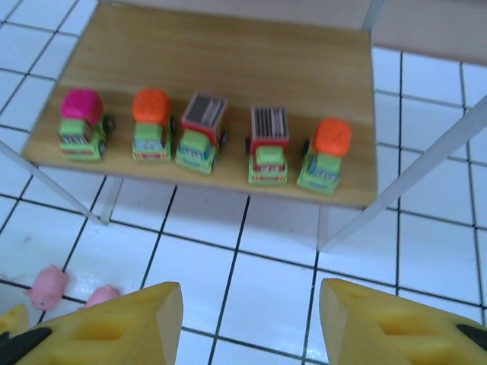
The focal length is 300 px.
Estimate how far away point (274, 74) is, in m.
0.283
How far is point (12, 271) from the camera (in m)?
0.361
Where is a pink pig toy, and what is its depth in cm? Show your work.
Position in the image: (46, 293)
Endpoints: (36, 279), (60, 299)
Apparent size = sqrt((60 - 36)**2 + (299 - 279)**2) = 31 px
Actual size ~ 3.4 cm
Depth = focal length * actual size / apparent size = 300 * 3.4 / 31 = 32.9 cm
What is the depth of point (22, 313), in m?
0.252
